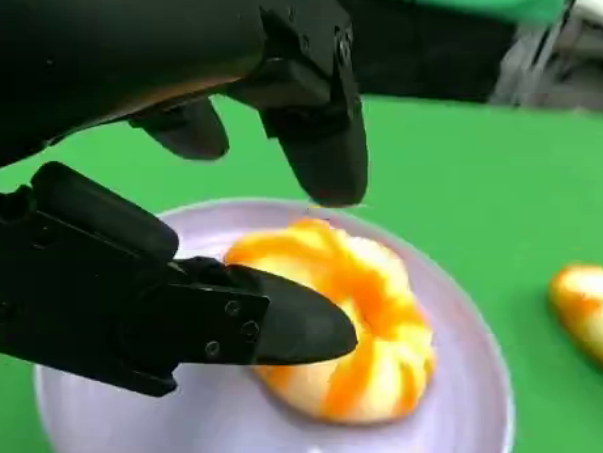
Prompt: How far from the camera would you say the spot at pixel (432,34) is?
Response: Approximately 85 cm.

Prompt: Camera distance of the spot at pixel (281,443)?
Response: Approximately 20 cm.

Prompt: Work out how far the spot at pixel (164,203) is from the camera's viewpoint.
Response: Approximately 32 cm.

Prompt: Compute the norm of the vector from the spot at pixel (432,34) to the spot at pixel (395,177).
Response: Approximately 55 cm.

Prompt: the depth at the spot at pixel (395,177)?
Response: Approximately 40 cm.

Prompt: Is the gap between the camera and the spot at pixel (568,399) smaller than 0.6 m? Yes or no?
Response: Yes.

